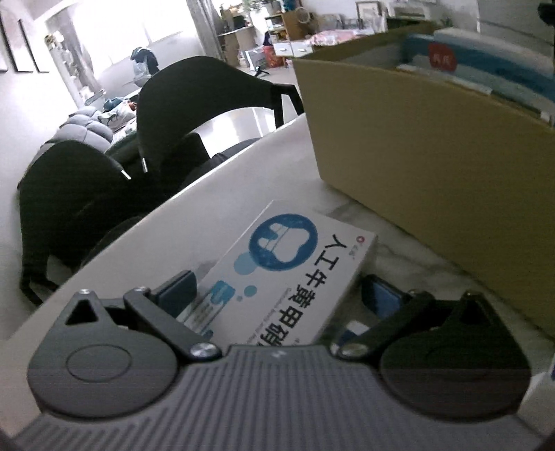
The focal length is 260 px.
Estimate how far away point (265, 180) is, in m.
0.262
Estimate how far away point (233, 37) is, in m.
3.426
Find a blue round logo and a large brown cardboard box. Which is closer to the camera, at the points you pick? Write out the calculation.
Blue round logo: pixel (284, 241), depth: about 14.2 cm
Large brown cardboard box: pixel (451, 163), depth: about 10.8 cm
Comparison: 10.8 < 14.2
Closer: large brown cardboard box
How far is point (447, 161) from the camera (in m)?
0.109
